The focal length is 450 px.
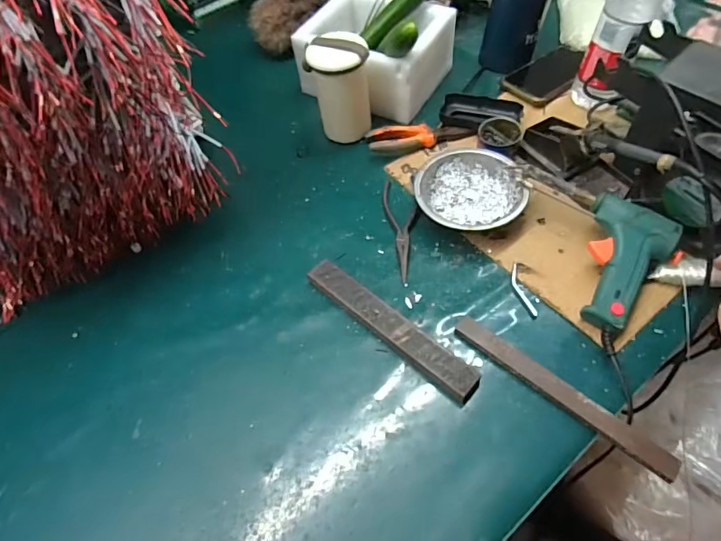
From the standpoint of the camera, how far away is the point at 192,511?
1.258 ft

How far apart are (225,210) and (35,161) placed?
0.639 ft

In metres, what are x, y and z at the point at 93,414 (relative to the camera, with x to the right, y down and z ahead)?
(-0.251, 0.136, 0.438)

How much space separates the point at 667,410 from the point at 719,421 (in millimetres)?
60

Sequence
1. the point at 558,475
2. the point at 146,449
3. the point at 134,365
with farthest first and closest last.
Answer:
the point at 134,365
the point at 146,449
the point at 558,475

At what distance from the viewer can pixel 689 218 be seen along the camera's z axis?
1.471 feet

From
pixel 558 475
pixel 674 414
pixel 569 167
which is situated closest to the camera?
pixel 558 475

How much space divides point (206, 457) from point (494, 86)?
64.8cm

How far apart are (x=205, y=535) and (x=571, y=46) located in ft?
2.65

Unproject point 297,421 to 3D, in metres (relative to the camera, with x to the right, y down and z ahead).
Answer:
(-0.057, 0.139, 0.417)

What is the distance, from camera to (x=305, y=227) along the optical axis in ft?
1.82

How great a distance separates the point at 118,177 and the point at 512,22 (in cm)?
56.7

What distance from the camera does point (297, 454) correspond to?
0.40 metres

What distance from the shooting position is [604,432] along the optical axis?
378 mm

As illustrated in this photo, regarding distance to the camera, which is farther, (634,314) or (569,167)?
(569,167)

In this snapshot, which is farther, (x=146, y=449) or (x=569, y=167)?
(x=569, y=167)

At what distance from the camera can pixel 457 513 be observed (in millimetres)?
361

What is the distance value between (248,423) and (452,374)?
0.19 m

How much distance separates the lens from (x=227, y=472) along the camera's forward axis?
1.304 feet

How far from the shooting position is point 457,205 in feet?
1.77

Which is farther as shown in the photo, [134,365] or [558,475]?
[134,365]

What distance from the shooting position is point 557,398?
15.76 inches

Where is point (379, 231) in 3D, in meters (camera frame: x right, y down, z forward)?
(0.024, -0.047, 0.541)
